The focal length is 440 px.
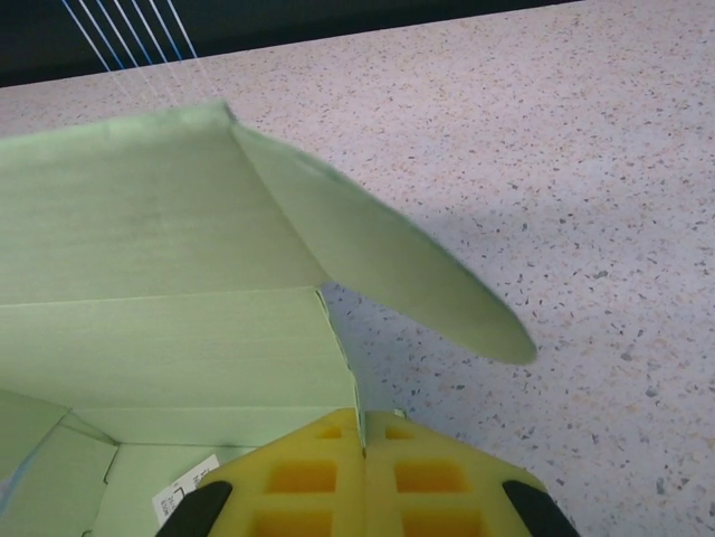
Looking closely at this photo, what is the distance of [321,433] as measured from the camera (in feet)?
0.263

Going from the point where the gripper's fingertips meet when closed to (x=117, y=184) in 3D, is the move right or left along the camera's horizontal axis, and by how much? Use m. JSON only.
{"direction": "left", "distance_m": 0.031}

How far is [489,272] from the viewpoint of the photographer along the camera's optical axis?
0.231 meters

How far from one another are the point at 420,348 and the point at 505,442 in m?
0.056

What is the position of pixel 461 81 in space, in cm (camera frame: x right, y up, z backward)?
(7.9, 14.7, -33.5)

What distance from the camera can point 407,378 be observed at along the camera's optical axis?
0.675ft

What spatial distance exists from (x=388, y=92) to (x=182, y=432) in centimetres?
28.2

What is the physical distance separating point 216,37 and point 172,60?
0.061 m

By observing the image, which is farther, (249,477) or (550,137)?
(550,137)

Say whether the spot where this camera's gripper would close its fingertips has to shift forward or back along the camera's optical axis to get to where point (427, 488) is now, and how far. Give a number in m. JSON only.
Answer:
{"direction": "back", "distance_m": 0.021}

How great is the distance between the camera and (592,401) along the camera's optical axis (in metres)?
0.184

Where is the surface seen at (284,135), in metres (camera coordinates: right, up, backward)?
(-0.058, 0.106, -0.337)

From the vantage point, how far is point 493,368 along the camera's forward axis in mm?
201

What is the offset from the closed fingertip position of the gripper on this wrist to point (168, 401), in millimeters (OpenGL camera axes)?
(-68, -10, -58)

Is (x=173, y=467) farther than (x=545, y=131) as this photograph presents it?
No

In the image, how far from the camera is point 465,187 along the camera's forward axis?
0.886 feet

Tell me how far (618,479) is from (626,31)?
1.076 ft

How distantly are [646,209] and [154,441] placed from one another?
0.273 metres

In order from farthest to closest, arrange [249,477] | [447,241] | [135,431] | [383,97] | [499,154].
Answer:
[383,97], [499,154], [447,241], [135,431], [249,477]

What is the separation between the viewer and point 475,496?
6.0cm

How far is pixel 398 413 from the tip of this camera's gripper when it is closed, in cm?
10.5

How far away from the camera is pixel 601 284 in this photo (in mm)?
214

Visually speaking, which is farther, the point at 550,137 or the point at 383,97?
the point at 383,97

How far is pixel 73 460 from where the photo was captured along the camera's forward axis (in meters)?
0.182

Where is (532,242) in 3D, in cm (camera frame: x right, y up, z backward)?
(9.4, 1.7, -23.6)

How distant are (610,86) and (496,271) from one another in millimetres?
176

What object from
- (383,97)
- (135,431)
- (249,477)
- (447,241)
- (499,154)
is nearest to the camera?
(249,477)
